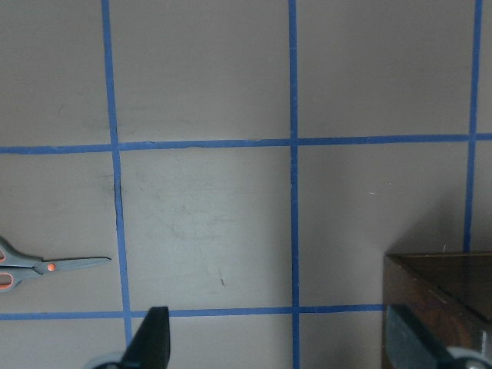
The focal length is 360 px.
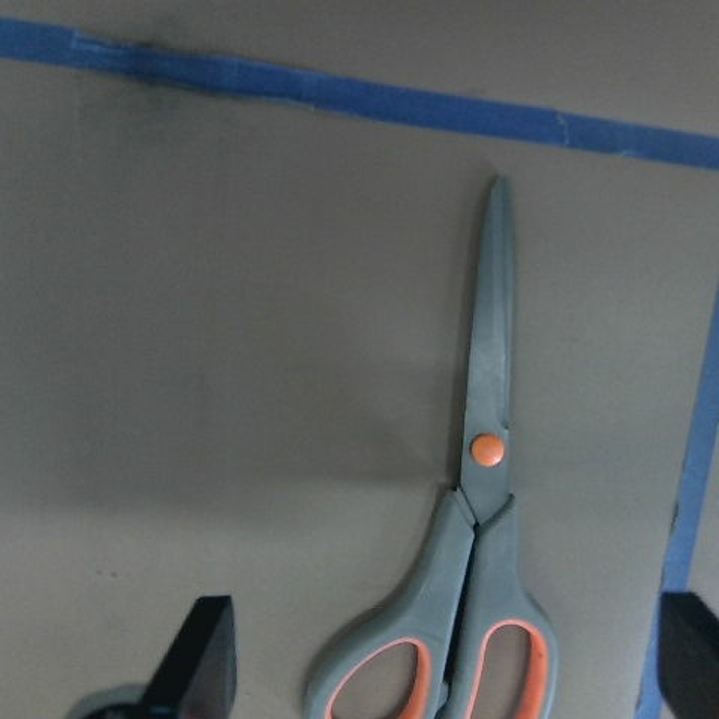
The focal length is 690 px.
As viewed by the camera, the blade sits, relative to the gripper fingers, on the right.
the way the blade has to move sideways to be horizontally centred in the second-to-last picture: right.
